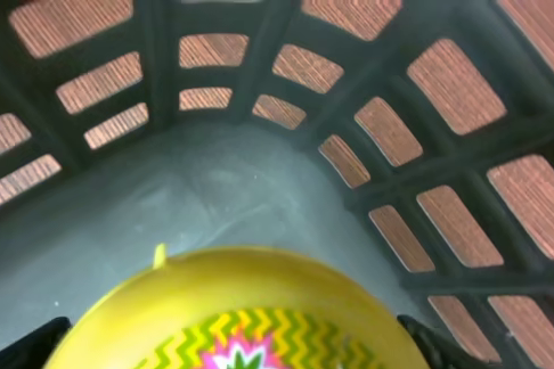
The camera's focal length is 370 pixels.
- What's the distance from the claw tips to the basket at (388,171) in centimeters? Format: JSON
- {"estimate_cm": 6.6}
